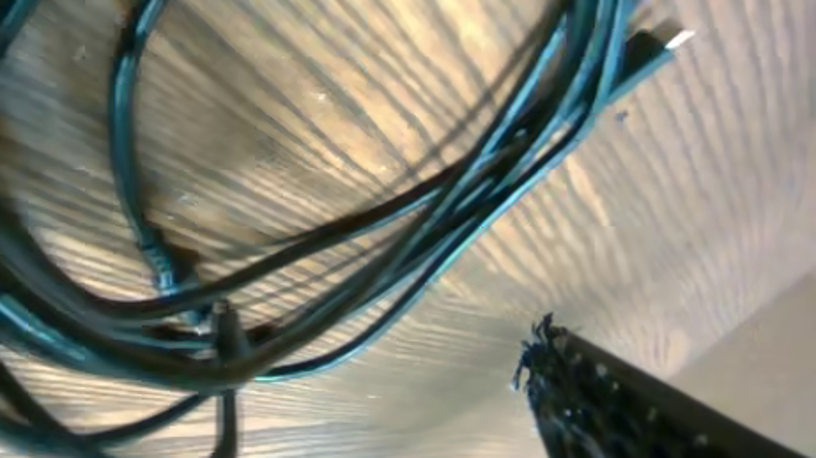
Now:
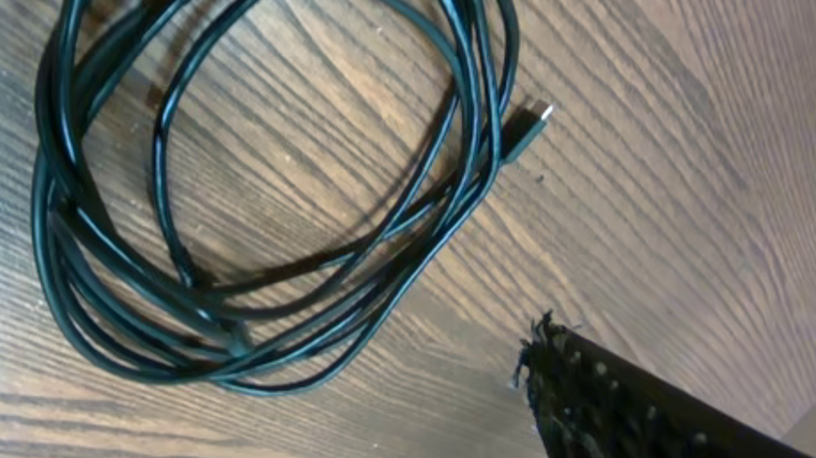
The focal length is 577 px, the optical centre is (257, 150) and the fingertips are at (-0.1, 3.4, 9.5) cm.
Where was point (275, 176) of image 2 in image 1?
[299, 124]
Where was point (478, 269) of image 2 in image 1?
[523, 219]
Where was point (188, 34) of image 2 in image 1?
out of view
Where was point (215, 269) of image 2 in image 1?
[203, 247]
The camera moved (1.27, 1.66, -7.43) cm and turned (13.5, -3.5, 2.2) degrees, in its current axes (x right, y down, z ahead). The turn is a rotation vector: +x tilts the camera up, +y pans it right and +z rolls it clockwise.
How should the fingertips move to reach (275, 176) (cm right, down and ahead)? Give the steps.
Same point in image 1: (299, 124)
Lens distortion: small
With the camera's turn undone = (299, 124) rotated by (-13.5, 3.5, -2.2) degrees = (337, 259)
Shift in y = 259 - 176 = 83 px
Pixels from centre = 259 - 150 = 109 px
Depth = (focal length * move down - pixels from centre * move ahead) / shift = (577 * 1.66 - 109 * (-7.43)) / 83 = (957.82 - (-809.87)) / 83 = 1767.69 / 83 = 21.3 cm
Right of the camera = (x - centre x) * depth / focal length = (275 - 257) * 21.3 / 577 = 0.7 cm
Down from the camera = (y - centre y) * depth / focal length = (176 - 150) * 21.3 / 577 = 1.0 cm
From the fingertips = (right, down, depth) - fingertips = (0.7, 1.0, 21.3) - (-0.1, 3.4, 9.5) = (0.8, -2.4, 11.8) cm
Between the fingers? no
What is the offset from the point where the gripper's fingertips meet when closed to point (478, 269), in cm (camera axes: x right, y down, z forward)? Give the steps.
Same point in image 1: (523, 219)
Lens distortion: small
With the camera's turn undone = (523, 219) rotated by (-13.5, 3.5, -2.2) degrees = (590, 356)
Shift in x = 590 - 478 = 112 px
Pixels from centre = 590 - 257 = 333 px
Depth = (focal length * move right - pixels from centre * move ahead) / shift = (577 * 1.27 - 333 * (-7.43)) / 112 = (732.79 - (-2474.19)) / 112 = 3206.98 / 112 = 28.6 cm
Right of the camera = (x - centre x) * depth / focal length = (478 - 257) * 28.6 / 577 = 11.0 cm
Down from the camera = (y - centre y) * depth / focal length = (269 - 150) * 28.6 / 577 = 5.9 cm
From the fingertips = (right, down, depth) - fingertips = (11.0, 5.9, 28.6) - (-0.1, 3.4, 9.5) = (11.1, 2.5, 19.1) cm
Between the fingers? no
